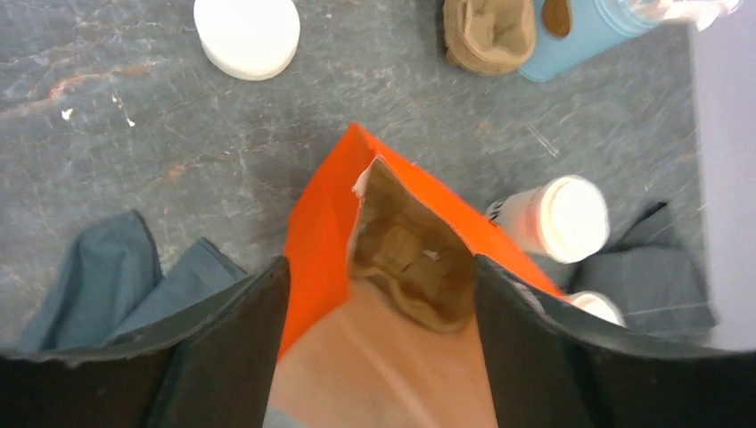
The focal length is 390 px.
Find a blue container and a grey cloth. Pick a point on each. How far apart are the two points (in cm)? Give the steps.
Blue container: at (607, 24), depth ≈ 41.3 cm
Grey cloth: at (641, 272), depth ≈ 53.8 cm
Difference across the image ≈ 31.1 cm
Depth difference = 53.8 - 41.3 = 12.5 cm
Straight-line distance = sqrt(difference across the image^2 + depth difference^2) = sqrt(31.1^2 + 12.5^2) = 33.5 cm
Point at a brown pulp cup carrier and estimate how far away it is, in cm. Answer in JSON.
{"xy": [489, 26], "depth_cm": 47.6}
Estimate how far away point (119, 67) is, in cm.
34.9
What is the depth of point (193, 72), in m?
0.372
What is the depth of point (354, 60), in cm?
43.8
